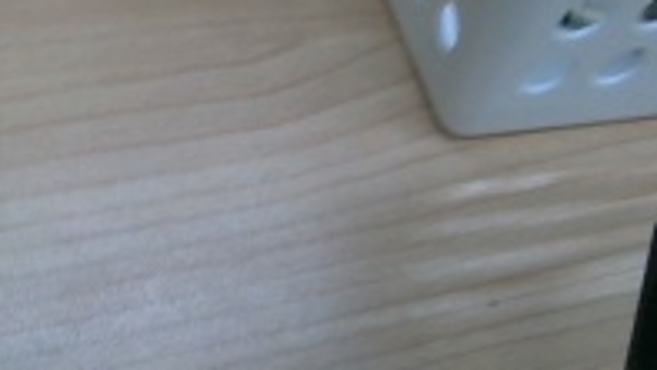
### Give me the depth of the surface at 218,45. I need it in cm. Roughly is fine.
17

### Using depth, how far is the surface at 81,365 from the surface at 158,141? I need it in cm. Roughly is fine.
5

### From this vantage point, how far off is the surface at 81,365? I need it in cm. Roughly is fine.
12

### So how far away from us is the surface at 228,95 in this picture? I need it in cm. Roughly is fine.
16

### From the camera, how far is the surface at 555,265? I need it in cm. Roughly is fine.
15

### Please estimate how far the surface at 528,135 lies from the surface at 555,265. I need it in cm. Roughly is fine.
3

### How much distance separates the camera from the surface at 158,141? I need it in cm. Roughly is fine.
15

